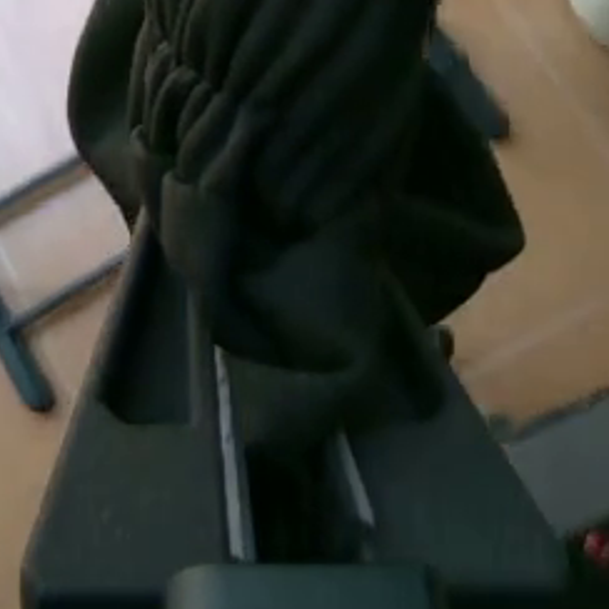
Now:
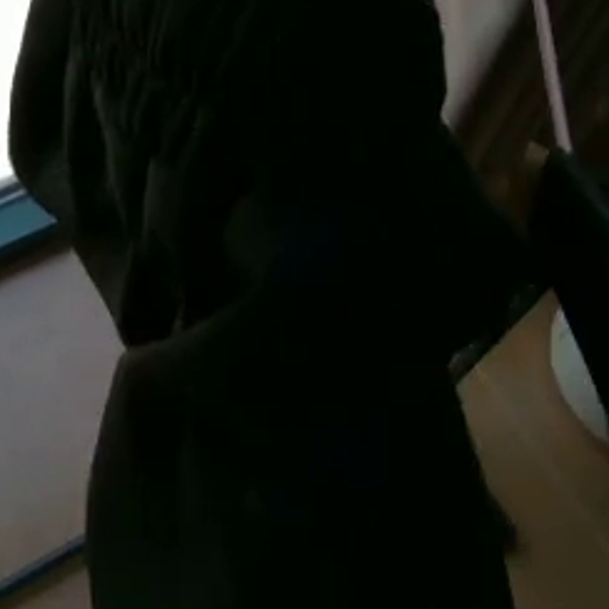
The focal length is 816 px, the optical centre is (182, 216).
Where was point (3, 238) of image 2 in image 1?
out of view
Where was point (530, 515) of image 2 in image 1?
[528, 113]
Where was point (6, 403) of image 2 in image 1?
[27, 33]
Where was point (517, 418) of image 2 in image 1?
[523, 27]
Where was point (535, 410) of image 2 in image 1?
[541, 20]
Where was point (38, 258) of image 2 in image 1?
out of view
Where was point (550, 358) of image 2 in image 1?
out of view
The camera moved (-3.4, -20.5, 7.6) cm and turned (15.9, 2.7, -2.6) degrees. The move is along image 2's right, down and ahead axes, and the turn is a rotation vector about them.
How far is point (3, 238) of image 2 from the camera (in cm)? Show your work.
In image 1: out of view, so can't triangulate
Estimated depth: about 124.3 cm
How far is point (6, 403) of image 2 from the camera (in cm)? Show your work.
In image 1: (27, 33)
Lens distortion: small
Corrected for the turn = (27, 33) rotated by (-15.9, -2.7, 2.6) degrees = (-6, 254)
Shift in y = 254 - 403 = -149 px
Pixels from centre = 254 - 216 = 38 px
Depth = (focal length * move down - pixels from centre * move ahead) / shift = (816 * (-20.5) - 38 * 7.6) / (-149) = (-16728 - 288.8) / (-149) = -17016.8 / (-149) = 114.2 cm
